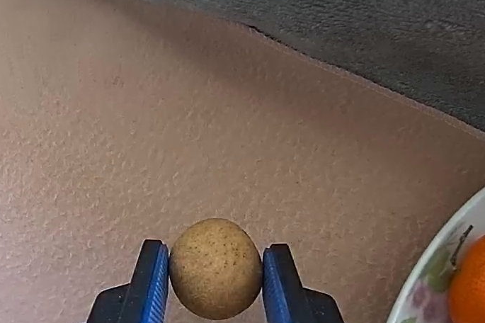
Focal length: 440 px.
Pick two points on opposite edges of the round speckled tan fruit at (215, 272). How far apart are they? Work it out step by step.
Physical span ≈ 3.0 cm
Edges: (214, 218), (217, 320)
Span in the image = √((217 - 214)² + (320 - 218)²) = 102 px
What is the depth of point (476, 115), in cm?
14.5
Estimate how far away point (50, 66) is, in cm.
21.6
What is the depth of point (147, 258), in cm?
11.0
